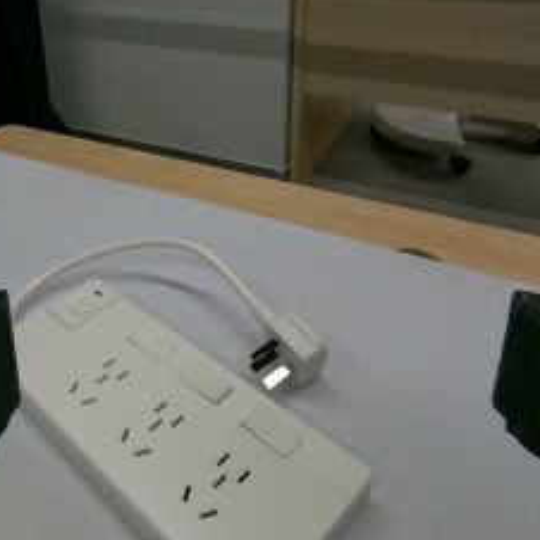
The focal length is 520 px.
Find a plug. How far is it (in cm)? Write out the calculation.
Pixel: (290, 354)
Edges: (268, 338), (309, 378)
Apparent size = √((309 − 268)² + (378 − 338)²) = 57 px
Real size ≈ 3.1 cm
Depth = focal length × real size / apparent size = 520 × 3.1 / 57 = 28.3 cm
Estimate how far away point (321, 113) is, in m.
1.676
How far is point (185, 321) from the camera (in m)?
0.351
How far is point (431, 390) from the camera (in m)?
0.293
